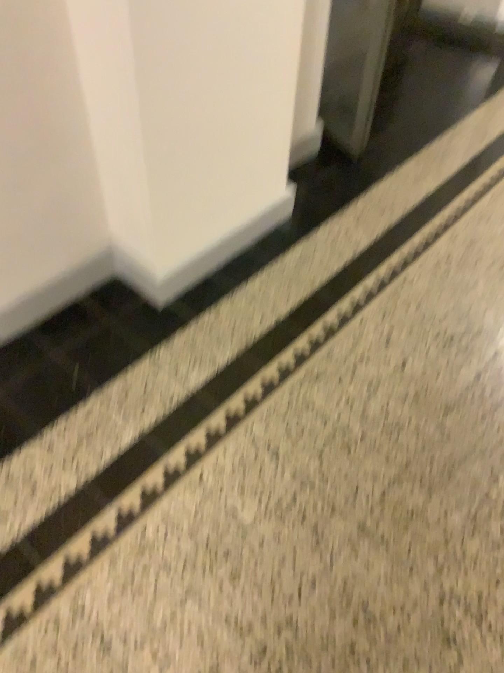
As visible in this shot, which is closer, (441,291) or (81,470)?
(81,470)

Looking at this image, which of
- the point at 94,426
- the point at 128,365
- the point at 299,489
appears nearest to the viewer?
the point at 299,489

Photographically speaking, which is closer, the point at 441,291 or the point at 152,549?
the point at 152,549

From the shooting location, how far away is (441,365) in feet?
5.69

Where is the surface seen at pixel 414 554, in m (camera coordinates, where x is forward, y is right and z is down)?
(1.35, 0.40, 0.55)

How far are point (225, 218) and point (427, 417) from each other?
934 mm

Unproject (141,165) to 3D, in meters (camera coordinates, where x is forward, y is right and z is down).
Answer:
(1.52, -0.30, -0.45)

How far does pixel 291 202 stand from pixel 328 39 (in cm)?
74

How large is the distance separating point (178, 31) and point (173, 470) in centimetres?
112

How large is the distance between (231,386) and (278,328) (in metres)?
0.29

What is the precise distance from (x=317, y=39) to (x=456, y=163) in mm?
751

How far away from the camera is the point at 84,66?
138 cm

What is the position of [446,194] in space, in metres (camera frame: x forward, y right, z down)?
(2.26, 0.79, -0.55)

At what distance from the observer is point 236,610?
52.7 inches

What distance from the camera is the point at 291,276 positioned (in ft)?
7.00

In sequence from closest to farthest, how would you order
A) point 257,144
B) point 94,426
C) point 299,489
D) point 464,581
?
point 464,581, point 299,489, point 94,426, point 257,144

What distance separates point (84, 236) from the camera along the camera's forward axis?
5.89 feet

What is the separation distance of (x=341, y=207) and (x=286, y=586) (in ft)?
4.48

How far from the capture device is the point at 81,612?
1.31 m

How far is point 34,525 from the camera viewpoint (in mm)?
1393

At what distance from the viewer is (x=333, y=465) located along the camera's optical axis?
60.6 inches

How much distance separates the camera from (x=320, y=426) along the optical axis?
5.33 ft
